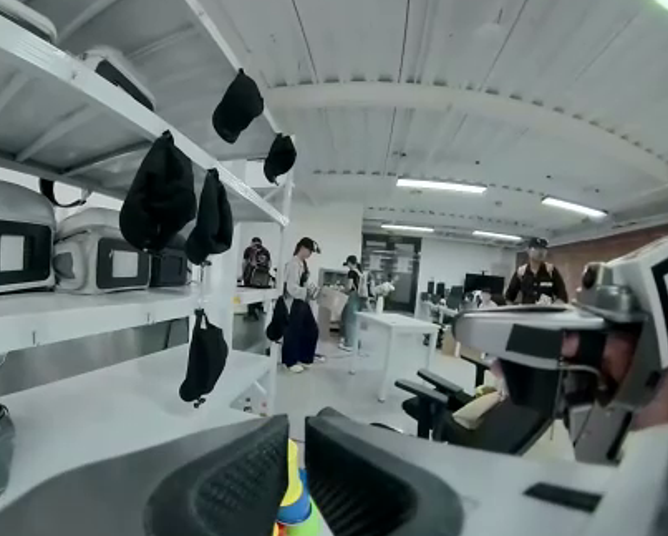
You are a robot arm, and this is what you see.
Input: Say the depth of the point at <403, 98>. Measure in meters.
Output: 2.032 m
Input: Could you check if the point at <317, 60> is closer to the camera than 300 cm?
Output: yes
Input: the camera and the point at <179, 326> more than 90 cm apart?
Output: yes
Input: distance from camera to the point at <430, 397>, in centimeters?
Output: 96.8 cm
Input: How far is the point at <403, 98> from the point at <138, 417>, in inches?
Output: 108.8 in
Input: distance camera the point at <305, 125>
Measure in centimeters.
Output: 278.7 cm
